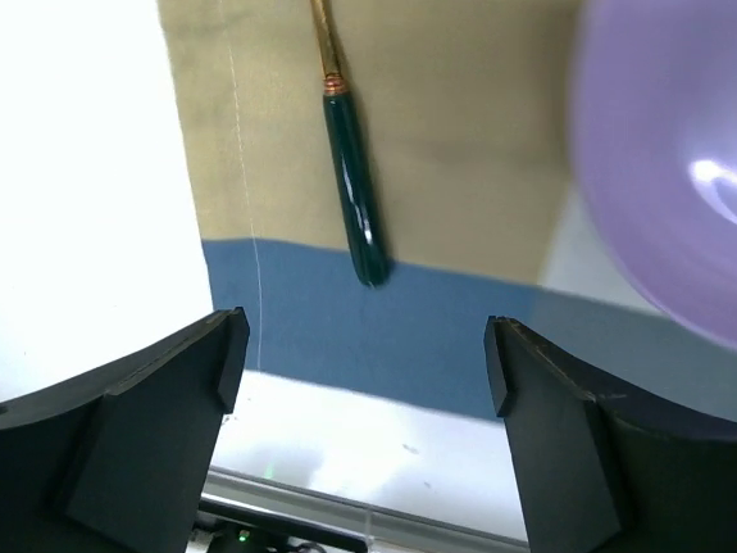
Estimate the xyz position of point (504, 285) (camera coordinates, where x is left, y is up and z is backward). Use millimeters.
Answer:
(-56, -4, -207)

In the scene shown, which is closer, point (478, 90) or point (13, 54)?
point (478, 90)

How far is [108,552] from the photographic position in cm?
8.5

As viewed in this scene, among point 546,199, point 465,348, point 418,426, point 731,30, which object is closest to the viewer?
point 731,30

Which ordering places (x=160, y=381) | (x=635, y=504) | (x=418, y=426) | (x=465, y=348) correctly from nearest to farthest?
(x=635, y=504) → (x=160, y=381) → (x=465, y=348) → (x=418, y=426)

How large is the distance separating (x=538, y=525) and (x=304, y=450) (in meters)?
0.26

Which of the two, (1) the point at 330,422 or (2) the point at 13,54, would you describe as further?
(1) the point at 330,422

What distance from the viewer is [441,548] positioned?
382mm

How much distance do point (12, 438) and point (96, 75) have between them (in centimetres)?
17.4

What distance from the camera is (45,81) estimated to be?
0.20m

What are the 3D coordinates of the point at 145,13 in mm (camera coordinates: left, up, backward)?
(77, 91, -173)

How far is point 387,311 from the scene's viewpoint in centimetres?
23.2

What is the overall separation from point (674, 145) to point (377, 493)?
0.959ft

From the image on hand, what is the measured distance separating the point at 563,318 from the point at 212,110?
0.16 meters

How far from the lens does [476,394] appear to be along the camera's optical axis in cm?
25.3

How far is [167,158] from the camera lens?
0.690 ft

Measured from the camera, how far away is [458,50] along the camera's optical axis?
154 mm

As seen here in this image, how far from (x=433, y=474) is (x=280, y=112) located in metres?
0.24

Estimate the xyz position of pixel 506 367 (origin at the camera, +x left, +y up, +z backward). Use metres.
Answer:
(-0.037, -0.024, -0.134)

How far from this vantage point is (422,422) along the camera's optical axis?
286 mm

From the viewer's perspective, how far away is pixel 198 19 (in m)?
0.17

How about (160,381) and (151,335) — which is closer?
(160,381)

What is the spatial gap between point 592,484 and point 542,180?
119mm
